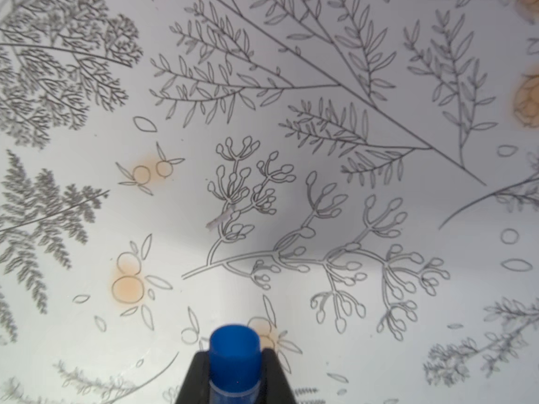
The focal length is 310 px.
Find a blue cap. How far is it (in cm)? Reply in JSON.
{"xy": [233, 339], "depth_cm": 8.7}
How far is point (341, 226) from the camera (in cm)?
11.9
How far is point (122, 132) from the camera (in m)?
0.117
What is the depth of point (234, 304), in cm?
12.4
